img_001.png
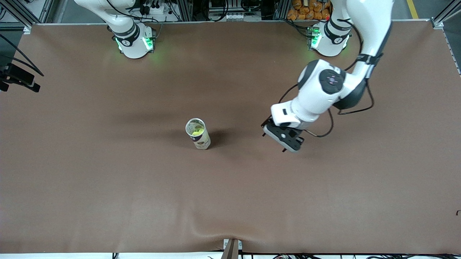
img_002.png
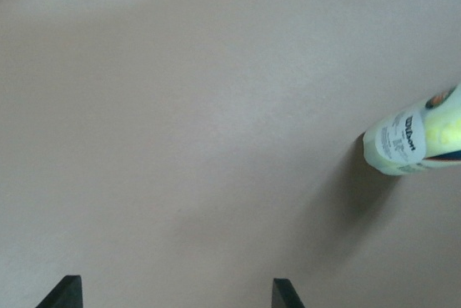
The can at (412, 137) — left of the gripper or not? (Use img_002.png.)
No
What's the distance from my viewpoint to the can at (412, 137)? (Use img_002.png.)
326 millimetres
